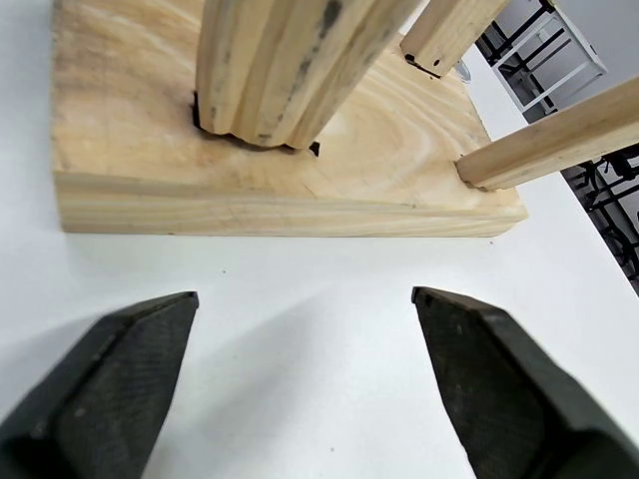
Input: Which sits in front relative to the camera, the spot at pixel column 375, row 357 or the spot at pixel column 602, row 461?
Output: The spot at pixel column 602, row 461.
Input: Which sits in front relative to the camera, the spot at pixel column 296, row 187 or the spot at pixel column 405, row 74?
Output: The spot at pixel column 296, row 187.
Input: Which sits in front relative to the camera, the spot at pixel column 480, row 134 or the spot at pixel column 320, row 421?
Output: The spot at pixel column 320, row 421.
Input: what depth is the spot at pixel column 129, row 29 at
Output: Approx. 95 millimeters.
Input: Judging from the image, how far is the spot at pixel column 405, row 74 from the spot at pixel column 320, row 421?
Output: Approx. 204 millimeters.
